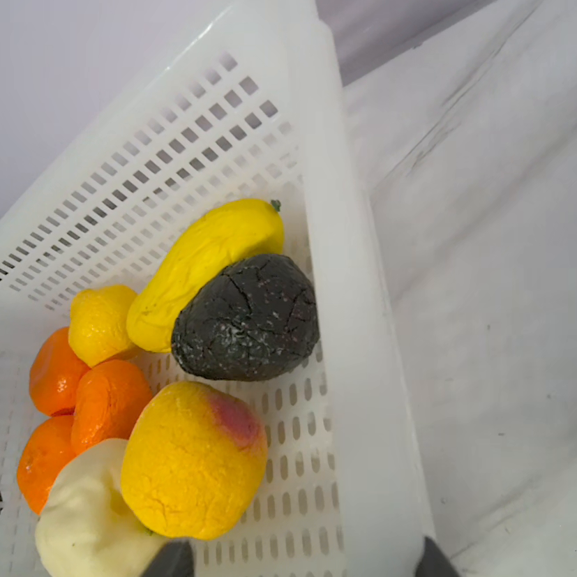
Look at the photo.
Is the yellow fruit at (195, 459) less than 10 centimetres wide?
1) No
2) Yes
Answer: 2) Yes
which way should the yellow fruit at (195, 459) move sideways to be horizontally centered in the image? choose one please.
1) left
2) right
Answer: 2) right
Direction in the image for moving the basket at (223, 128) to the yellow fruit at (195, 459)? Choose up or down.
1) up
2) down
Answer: 2) down
